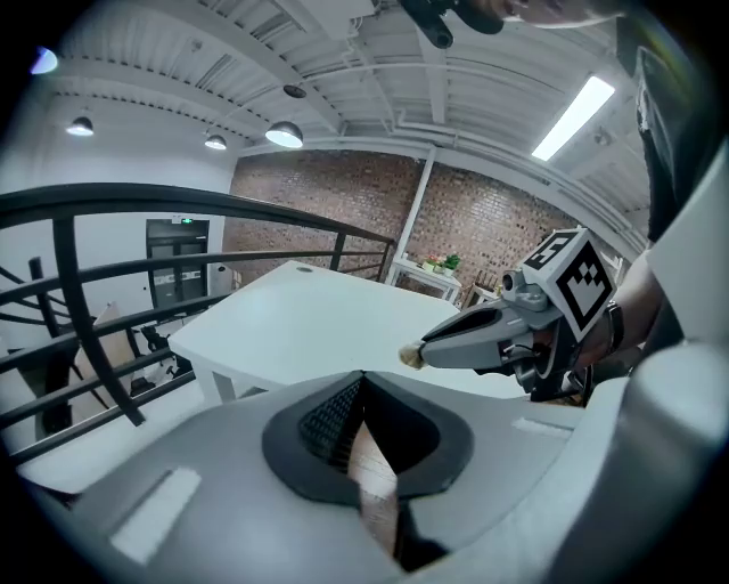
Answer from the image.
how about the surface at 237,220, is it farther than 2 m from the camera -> yep
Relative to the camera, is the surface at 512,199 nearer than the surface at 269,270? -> yep
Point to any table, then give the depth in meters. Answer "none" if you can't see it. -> 308,319, 0.4 m
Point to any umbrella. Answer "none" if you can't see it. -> none
